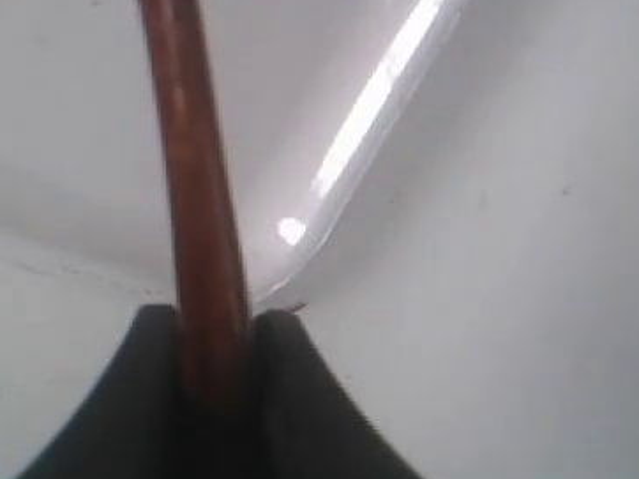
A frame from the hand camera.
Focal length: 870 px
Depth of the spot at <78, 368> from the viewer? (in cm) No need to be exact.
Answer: I'd estimate 20 centimetres.
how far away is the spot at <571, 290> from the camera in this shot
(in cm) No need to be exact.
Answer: The depth is 26 centimetres.
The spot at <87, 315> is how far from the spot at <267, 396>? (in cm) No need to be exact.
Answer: They're about 10 centimetres apart.
